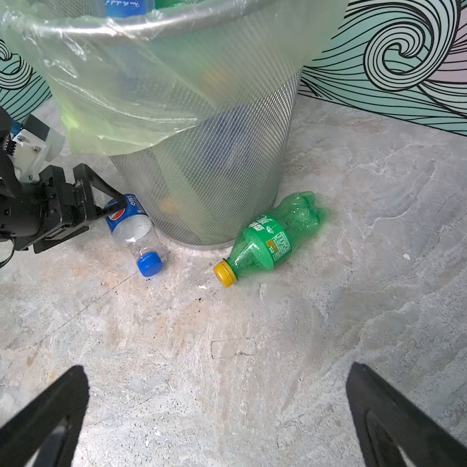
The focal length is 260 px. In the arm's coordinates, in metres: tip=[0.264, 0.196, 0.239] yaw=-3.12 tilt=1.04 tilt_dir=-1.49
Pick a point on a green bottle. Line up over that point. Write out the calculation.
Green bottle: pixel (282, 229)
Where the gripper would land: (235, 400)
Offset right in the picture ≈ 0.068 m
Offset up in the picture ≈ 0.164 m
Picture right, in the arm's axes = (cos(yaw), sin(yaw)) = (cos(-3.12), sin(-3.12)) = (-1.000, -0.022)
Picture up, in the arm's axes = (-sin(yaw), cos(yaw)) = (0.022, -1.000)
Move = offset right × picture right + offset up × picture up = 0.068 × (-1.000, -0.022) + 0.164 × (0.022, -1.000) = (-0.064, -0.165) m
Goal = tip + move = (0.264, 0.196) + (-0.064, -0.165) = (0.200, 0.031) m
Distance to move = √((-0.064)² + (-0.165)²) = 0.177 m
Lined up to begin with (within 0.02 m)? 0.177 ≥ 0.02, so no
